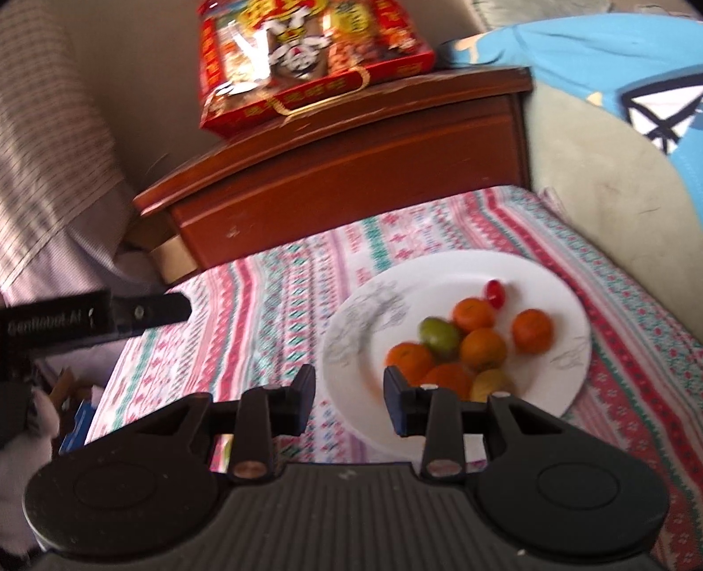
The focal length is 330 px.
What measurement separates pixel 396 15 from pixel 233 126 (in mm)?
337

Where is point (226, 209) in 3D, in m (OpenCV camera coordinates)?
(-0.146, -0.089, 0.361)

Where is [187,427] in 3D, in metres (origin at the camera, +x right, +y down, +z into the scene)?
(-0.039, 0.034, 0.067)

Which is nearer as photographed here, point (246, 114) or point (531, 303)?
point (531, 303)

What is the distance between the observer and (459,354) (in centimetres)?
21.2

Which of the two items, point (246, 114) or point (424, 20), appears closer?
point (246, 114)

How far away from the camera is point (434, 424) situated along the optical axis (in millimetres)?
74

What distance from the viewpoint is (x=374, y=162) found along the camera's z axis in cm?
34.8

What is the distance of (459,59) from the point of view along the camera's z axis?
0.431m

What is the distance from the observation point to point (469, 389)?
0.182 metres

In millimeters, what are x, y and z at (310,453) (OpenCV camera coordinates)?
(-27, 113, 200)

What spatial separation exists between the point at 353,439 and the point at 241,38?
578 millimetres

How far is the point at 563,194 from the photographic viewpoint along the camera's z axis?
321 mm

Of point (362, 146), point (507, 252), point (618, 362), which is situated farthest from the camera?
point (362, 146)

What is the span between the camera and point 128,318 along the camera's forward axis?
0.130 metres

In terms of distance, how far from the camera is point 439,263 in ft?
0.998

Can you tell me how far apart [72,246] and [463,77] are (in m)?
0.614

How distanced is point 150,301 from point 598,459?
187 mm

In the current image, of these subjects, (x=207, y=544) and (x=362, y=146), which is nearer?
(x=207, y=544)

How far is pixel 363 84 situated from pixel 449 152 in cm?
19.3

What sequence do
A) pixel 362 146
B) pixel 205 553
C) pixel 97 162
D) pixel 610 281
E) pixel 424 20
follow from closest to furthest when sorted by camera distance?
pixel 205 553, pixel 610 281, pixel 362 146, pixel 97 162, pixel 424 20

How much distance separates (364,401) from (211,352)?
190 millimetres

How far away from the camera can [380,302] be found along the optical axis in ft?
0.951
